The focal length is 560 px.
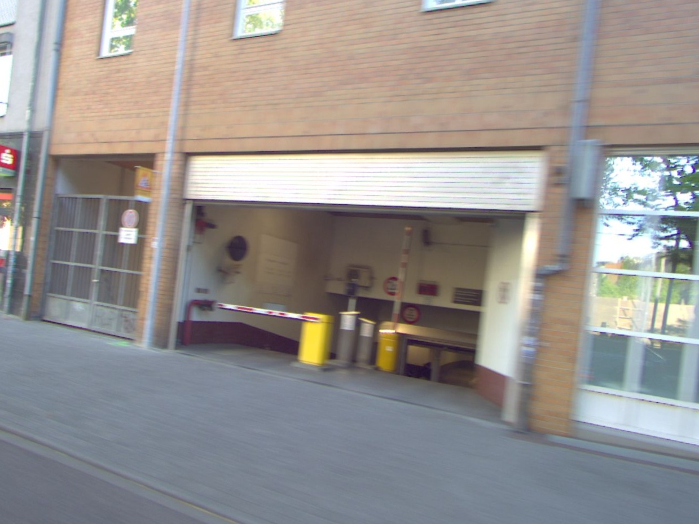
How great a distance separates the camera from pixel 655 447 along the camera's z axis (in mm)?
7385

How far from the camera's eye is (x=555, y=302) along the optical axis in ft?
26.3

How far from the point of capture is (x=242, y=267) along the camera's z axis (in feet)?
45.8

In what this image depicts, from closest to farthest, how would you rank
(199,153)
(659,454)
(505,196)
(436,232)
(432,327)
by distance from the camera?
(659,454)
(505,196)
(199,153)
(436,232)
(432,327)

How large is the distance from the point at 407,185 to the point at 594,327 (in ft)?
11.4

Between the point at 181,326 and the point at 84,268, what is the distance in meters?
4.27

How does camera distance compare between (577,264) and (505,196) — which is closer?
(577,264)

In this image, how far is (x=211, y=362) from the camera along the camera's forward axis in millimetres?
10137

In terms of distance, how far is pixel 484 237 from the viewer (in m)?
16.3

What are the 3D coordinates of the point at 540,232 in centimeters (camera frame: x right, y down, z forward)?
(267, -39, 819)

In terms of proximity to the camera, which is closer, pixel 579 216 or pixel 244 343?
pixel 579 216

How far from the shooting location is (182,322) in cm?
1168

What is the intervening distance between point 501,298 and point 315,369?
3667mm

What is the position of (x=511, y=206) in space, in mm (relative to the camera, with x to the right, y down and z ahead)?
(2381, -787, 8568)

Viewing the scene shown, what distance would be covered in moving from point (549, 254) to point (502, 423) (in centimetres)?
242

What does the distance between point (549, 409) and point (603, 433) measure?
71 cm

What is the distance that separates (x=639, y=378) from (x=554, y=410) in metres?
1.16

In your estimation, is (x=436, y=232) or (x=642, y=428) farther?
(x=436, y=232)

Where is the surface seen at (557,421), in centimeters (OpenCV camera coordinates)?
(284, 212, 782)

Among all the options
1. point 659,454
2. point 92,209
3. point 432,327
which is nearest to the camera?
point 659,454

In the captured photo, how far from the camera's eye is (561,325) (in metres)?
7.96

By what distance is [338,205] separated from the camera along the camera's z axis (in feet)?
32.3

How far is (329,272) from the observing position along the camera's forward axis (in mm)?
18278
